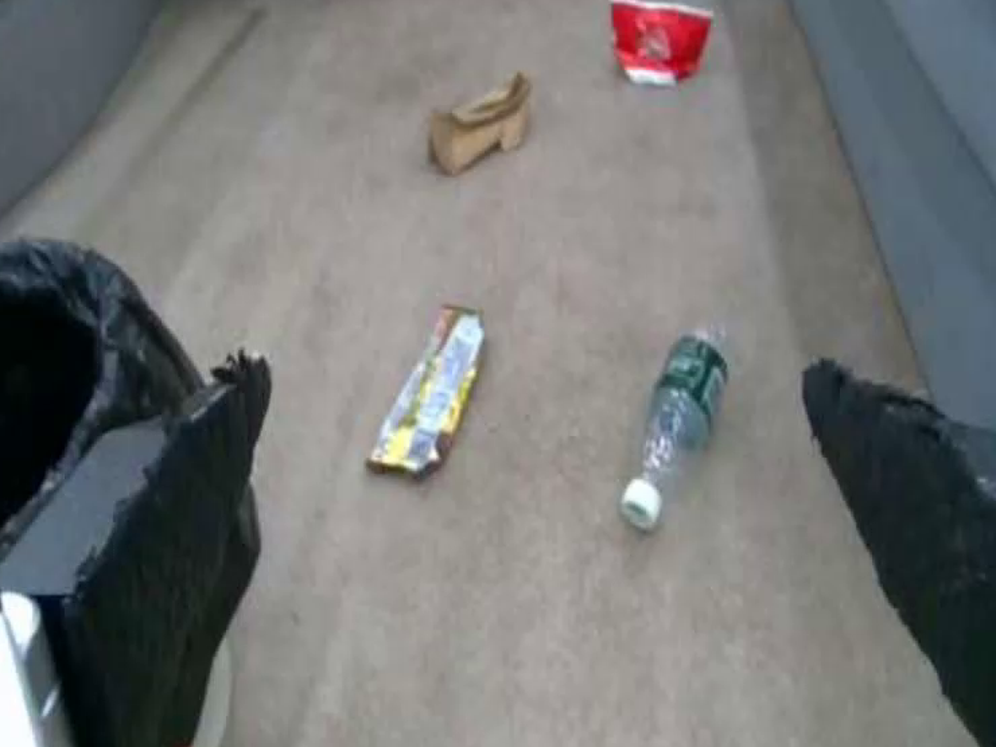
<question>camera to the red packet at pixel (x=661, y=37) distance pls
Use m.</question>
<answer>1.057</answer>
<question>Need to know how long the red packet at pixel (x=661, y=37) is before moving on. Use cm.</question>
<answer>14.1</answer>
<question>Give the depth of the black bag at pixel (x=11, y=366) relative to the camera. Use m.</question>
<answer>0.441</answer>
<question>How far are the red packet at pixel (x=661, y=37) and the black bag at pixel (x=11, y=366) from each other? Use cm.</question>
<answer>95.6</answer>
